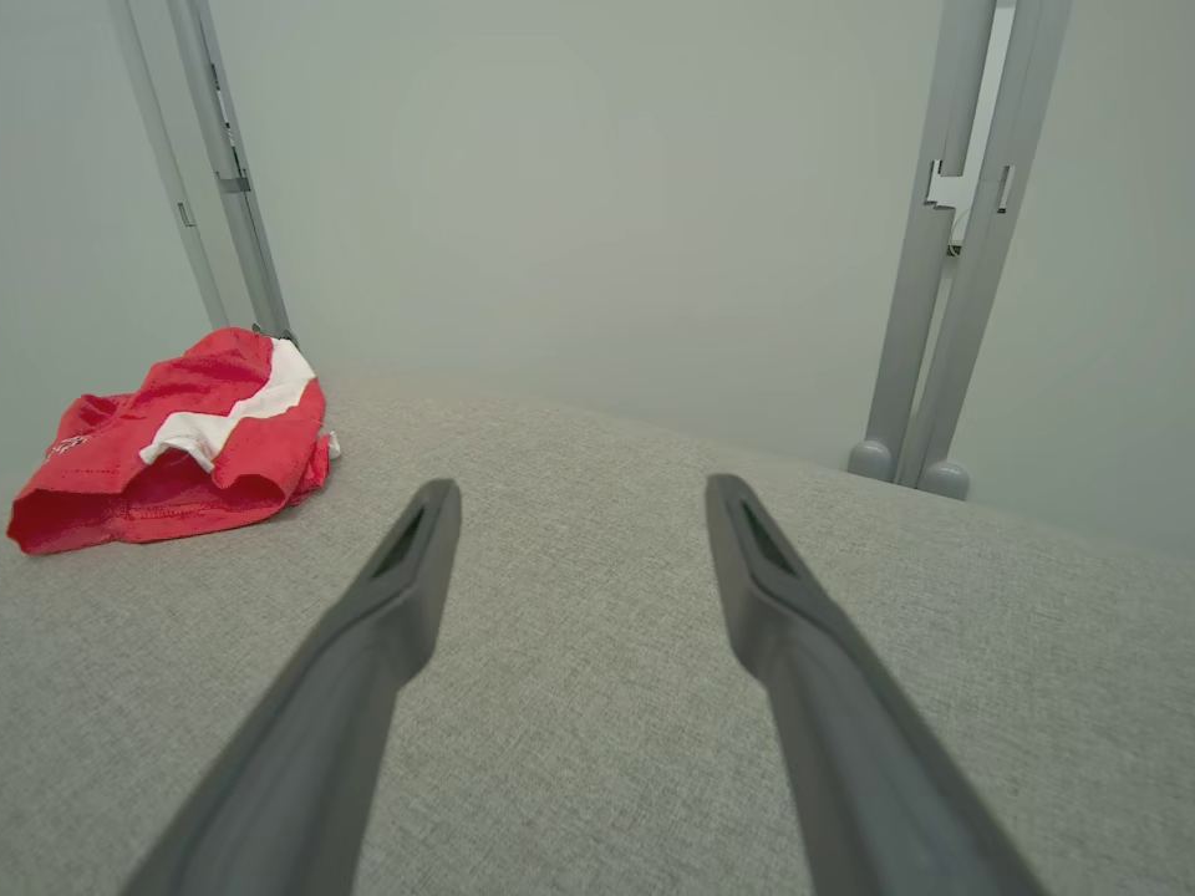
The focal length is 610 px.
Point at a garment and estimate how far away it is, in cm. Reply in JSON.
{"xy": [179, 458], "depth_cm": 31.4}
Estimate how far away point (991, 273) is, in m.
0.502
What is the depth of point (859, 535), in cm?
28.6
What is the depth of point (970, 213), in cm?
49.9
